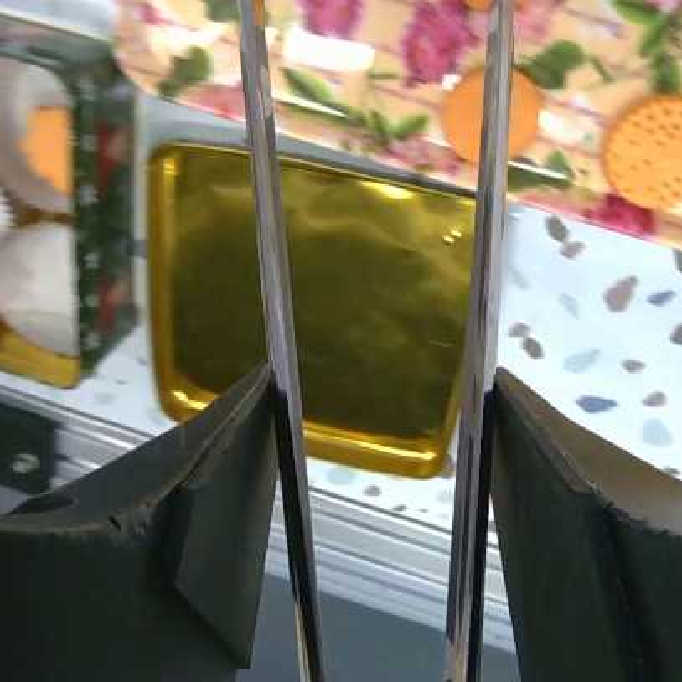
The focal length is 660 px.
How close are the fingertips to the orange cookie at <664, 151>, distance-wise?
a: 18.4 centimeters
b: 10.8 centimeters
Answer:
a
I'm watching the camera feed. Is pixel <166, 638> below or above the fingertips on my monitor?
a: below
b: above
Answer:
a
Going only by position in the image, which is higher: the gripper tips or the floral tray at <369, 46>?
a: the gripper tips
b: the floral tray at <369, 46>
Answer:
b
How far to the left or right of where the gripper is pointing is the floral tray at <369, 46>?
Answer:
Left 0.7 centimeters
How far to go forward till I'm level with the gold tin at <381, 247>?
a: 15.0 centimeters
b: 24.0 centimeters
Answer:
a
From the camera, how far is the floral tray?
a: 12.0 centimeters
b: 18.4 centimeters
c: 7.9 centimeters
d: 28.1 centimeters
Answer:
d
